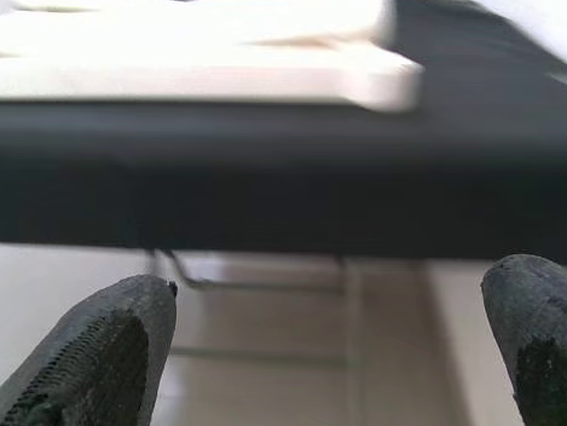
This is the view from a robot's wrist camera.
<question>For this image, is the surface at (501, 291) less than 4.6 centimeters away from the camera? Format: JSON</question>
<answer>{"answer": false}</answer>
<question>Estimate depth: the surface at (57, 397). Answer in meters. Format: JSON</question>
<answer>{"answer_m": 0.06}</answer>
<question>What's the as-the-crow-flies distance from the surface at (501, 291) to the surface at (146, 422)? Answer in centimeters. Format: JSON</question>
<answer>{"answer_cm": 7}</answer>
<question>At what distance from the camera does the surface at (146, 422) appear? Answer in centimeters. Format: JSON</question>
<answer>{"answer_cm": 8}</answer>
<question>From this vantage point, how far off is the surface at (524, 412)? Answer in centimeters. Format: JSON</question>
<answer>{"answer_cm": 8}</answer>
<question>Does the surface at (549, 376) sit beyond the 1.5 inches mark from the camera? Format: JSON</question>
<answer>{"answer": true}</answer>
